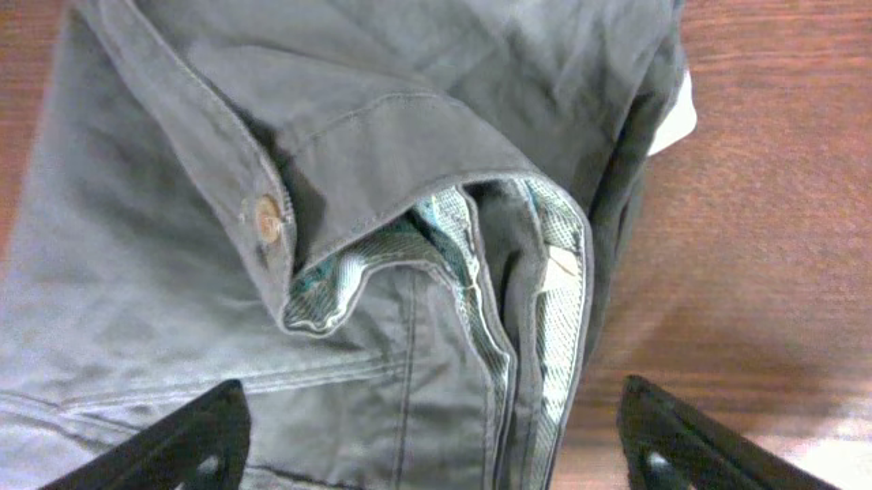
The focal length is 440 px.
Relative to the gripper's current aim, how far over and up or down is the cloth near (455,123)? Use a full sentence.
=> The horizontal and vertical correction to target the cloth near (455,123) is 0.2 in to the right and 1.9 in up.
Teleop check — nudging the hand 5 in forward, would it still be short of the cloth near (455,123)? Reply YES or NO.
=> NO
